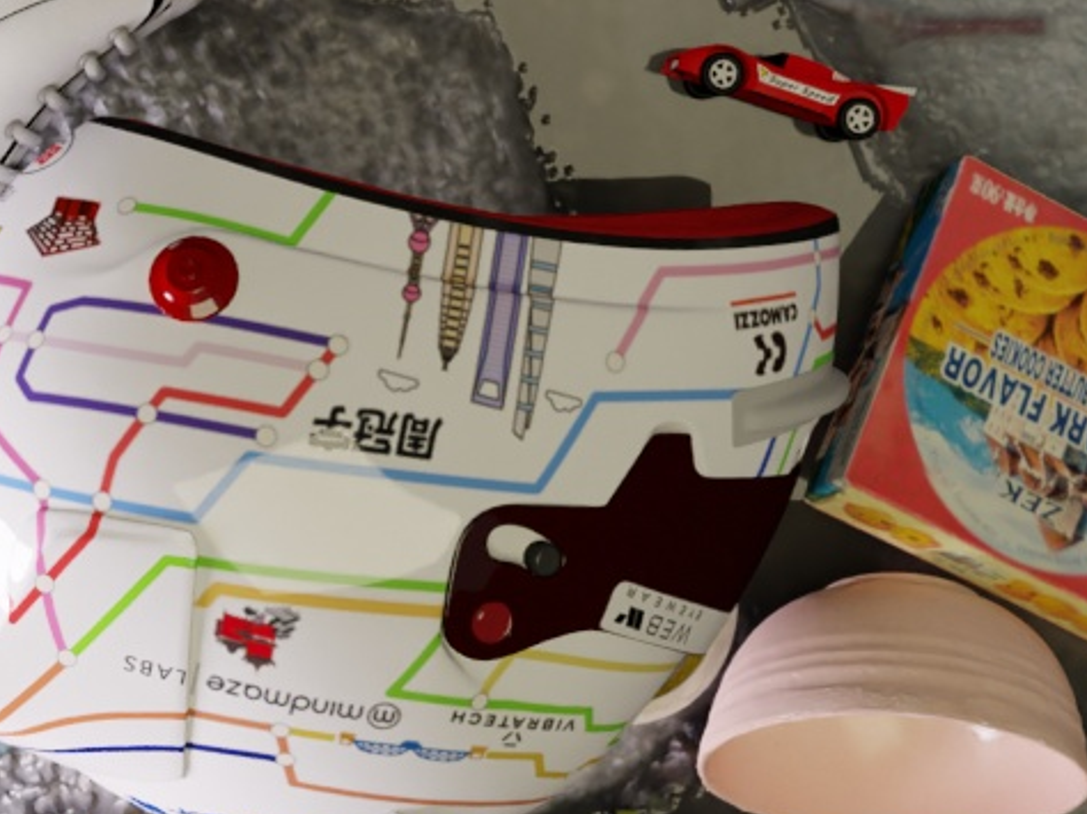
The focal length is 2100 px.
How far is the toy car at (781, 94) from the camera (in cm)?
79.5
